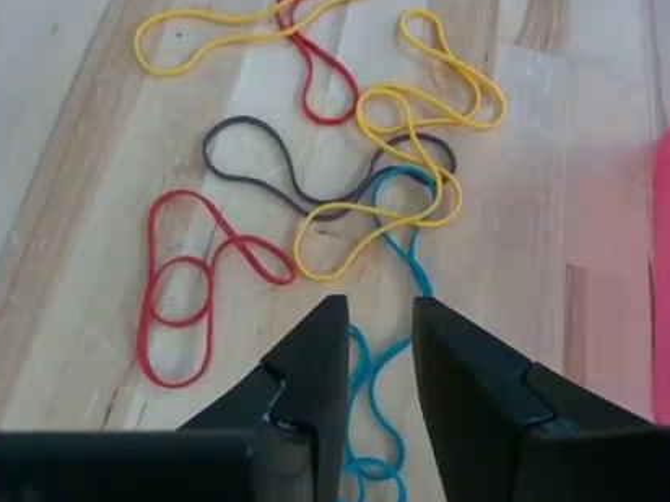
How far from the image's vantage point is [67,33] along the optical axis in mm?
265

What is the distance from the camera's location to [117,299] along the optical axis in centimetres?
22.3

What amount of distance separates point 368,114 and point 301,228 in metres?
0.073

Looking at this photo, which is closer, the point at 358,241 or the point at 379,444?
the point at 379,444

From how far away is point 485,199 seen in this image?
0.856 feet

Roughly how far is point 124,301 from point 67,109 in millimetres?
100

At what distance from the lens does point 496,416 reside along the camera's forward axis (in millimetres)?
68

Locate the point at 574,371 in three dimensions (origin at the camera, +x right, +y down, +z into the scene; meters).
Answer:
(0.107, 0.054, 0.236)

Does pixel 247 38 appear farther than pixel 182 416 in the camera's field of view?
Yes

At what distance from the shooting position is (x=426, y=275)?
9.57 inches

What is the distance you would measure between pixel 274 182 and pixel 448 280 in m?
0.093

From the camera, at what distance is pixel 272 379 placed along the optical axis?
7.0 centimetres

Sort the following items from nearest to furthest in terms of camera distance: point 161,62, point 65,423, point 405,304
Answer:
point 65,423 → point 405,304 → point 161,62

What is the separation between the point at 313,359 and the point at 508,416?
27 mm

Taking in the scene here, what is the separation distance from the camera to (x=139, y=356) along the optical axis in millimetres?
216

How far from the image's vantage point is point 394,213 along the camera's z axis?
0.820ft

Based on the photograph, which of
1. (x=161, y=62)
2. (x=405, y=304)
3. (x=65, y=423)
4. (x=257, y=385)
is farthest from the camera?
(x=161, y=62)

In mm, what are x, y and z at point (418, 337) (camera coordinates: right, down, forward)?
(16, 17, 103)

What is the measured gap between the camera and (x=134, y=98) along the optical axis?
257 millimetres

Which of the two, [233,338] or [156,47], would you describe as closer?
[233,338]

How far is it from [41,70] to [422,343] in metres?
0.246

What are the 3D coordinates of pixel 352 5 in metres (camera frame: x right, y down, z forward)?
(0.010, -0.138, 0.293)
